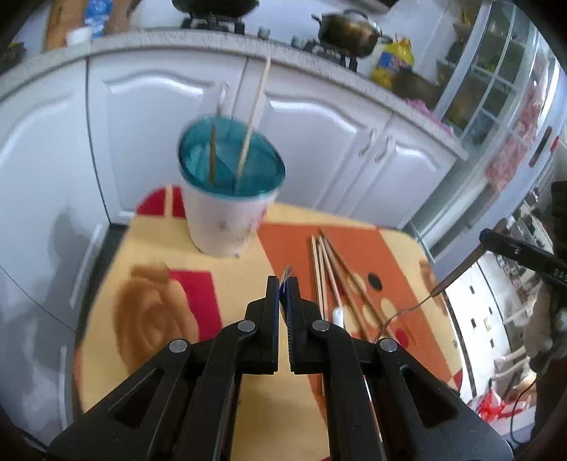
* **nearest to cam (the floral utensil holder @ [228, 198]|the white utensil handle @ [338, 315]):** The floral utensil holder.
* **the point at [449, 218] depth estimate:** 33.8 inches.
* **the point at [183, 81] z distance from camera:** 15.8 inches.
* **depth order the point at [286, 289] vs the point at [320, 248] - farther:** The point at [320, 248].
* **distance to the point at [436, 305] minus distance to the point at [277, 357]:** 10.6 inches.
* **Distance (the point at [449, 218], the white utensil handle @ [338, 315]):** 39.6 inches.
